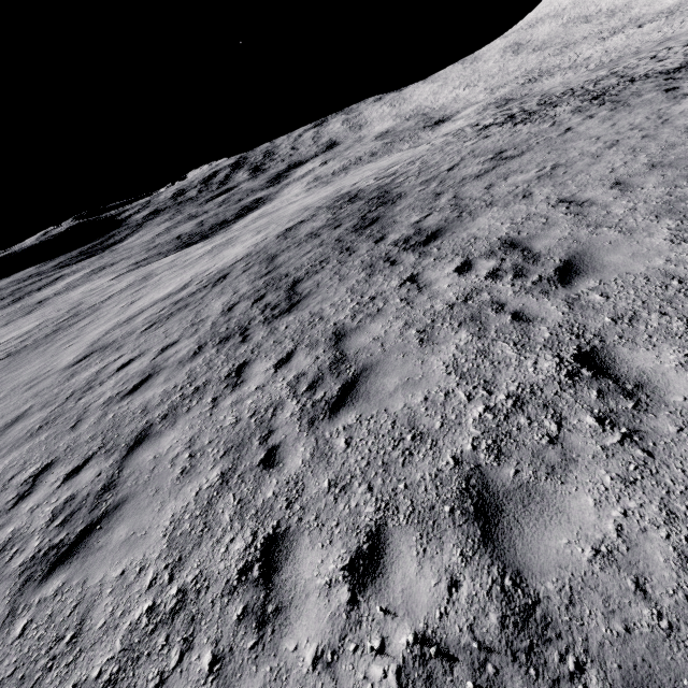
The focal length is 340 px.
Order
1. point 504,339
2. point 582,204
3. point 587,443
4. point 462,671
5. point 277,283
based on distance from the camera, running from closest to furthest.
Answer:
point 462,671 < point 587,443 < point 504,339 < point 582,204 < point 277,283

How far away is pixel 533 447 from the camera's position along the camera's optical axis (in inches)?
134

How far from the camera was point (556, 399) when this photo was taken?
376cm

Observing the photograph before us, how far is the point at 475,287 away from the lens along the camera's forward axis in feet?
20.6

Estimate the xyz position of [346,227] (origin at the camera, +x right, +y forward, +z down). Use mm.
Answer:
(106, 13578, -4604)

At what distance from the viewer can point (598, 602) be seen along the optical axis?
2.34 metres

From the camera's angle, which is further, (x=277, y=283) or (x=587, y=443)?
(x=277, y=283)

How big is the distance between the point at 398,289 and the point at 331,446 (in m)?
4.08

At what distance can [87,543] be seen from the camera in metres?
4.55

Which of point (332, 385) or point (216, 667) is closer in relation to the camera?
point (216, 667)

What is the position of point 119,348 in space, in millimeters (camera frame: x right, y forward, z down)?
(-7213, 11070, 156)

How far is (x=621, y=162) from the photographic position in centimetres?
870

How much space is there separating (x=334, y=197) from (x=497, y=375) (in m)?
20.6

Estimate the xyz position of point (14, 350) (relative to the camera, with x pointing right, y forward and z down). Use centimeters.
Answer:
(-1601, 1672, 34)

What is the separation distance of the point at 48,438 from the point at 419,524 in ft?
27.8

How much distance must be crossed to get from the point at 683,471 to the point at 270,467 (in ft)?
13.5

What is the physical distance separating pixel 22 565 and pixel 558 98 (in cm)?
3364

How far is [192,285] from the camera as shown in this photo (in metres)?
14.8

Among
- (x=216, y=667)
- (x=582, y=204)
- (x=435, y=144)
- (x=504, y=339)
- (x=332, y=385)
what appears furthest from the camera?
(x=435, y=144)

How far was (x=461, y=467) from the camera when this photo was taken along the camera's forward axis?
3.51 metres

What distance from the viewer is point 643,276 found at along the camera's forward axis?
4875 millimetres

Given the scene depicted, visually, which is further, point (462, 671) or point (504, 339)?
point (504, 339)

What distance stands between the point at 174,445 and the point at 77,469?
210 centimetres
